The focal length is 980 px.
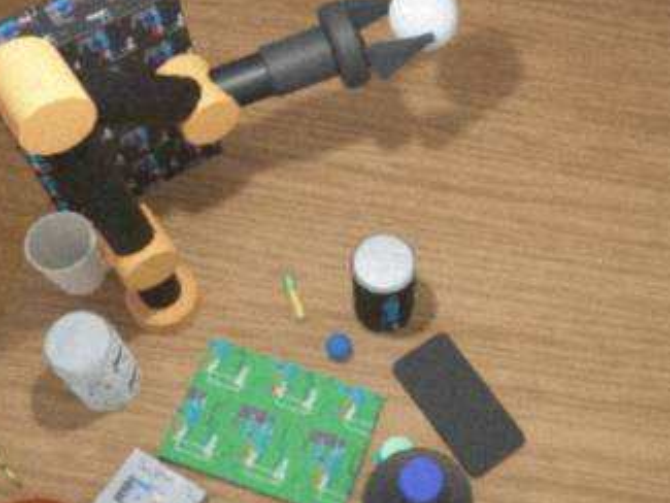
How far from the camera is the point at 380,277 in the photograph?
97.0cm

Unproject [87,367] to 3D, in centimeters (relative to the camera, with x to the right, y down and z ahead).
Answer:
(-22.8, 10.9, 94.4)

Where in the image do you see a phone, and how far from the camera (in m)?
(458, 405), 1.025 m

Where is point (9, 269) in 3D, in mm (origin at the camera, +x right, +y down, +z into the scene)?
(-612, 34, 1943)

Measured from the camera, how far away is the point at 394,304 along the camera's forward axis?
3.269 feet

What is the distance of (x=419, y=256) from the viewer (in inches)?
43.80

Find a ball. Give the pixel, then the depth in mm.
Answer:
[423, 13], 904 mm

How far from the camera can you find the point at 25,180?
79.84 inches

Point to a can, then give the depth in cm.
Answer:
[384, 283], 96.6 cm

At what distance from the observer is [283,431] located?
1.022 meters

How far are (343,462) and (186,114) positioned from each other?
383mm

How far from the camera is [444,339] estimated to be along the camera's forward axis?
1.058 meters

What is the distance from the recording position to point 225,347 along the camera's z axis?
3.497 ft

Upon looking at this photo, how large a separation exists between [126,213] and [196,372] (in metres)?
0.240

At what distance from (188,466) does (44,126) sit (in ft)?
1.415

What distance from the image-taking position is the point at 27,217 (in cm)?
199.1
